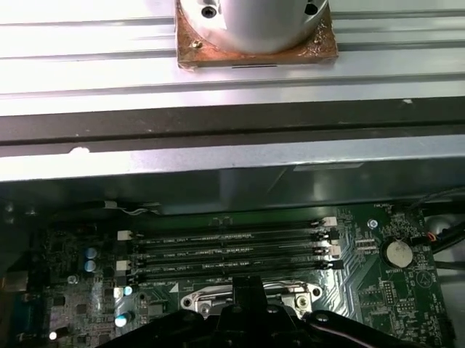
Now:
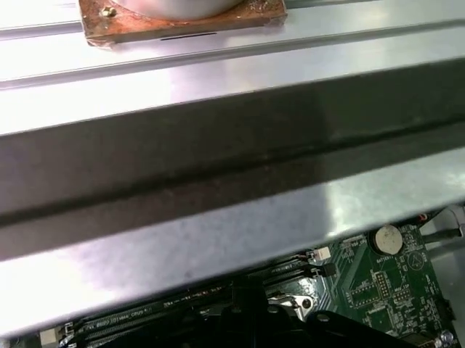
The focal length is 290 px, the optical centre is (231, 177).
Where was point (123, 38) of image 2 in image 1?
[204, 64]
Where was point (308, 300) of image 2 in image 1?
[318, 290]
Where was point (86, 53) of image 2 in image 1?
[176, 73]
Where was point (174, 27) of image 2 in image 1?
[243, 58]
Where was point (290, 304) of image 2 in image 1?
[302, 289]
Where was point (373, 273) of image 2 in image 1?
[381, 281]
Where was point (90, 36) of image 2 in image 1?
[181, 61]
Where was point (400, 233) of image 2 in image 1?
[412, 251]
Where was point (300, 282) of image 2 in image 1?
[313, 273]
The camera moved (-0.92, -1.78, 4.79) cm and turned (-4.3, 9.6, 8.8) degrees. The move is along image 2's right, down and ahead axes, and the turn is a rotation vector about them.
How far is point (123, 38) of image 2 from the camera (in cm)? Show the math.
Match in image 1: (204, 64)
Lens distortion: small
With the camera's turn undone = (204, 64) rotated by (4.3, -9.6, -8.8) degrees = (132, 43)
Disparity in x = 132 - 123 = 9 px, too small to triangulate
Depth by eye ~ 21.0 cm
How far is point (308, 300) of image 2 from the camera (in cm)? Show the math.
Match in image 1: (318, 290)
Lens distortion: small
With the camera's turn undone = (318, 290) rotated by (4.3, -9.6, -8.8) degrees = (279, 252)
Disparity in y = 252 - 300 = -48 px
Pixels from centre = 252 - 177 = 75 px
Depth = (focal length * move down - pixels from centre * move ahead) / disparity = (290 * (-1.78) - 75 * 4.79) / (-48) = (-516.2 - 359.25) / (-48) = -875.45 / (-48) = 18.2 cm
